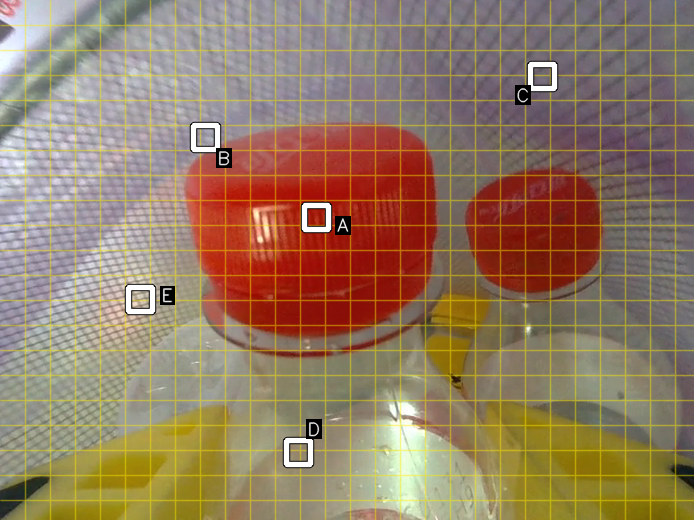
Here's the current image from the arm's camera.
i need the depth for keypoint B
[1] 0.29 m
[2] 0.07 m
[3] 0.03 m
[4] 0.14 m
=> 4
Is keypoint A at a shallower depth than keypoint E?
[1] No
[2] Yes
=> 2
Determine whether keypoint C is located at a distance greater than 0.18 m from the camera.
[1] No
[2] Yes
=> 1
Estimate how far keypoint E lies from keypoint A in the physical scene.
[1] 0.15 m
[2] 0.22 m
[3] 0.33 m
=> 1
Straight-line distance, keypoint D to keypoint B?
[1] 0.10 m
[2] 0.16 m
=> 1
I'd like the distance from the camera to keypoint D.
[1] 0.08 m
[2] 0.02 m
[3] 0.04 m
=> 1
